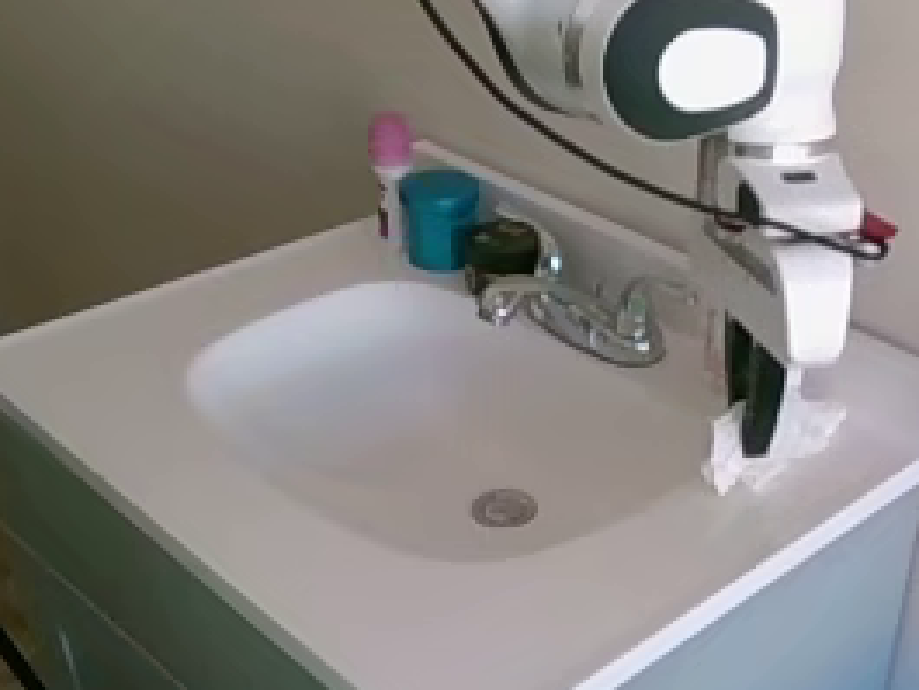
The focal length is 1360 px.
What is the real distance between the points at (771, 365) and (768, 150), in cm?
14.3
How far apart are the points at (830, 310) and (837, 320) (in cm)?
0.9
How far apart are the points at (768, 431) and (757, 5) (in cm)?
28.4
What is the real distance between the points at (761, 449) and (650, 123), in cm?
25.9
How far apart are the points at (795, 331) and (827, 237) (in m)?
0.059
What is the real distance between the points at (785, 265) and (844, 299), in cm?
4.4
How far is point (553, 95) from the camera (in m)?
0.820
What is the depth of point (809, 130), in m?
0.824
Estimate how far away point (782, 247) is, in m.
0.806
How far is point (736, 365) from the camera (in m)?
0.946
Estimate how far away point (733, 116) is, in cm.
77.9
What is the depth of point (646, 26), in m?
0.737
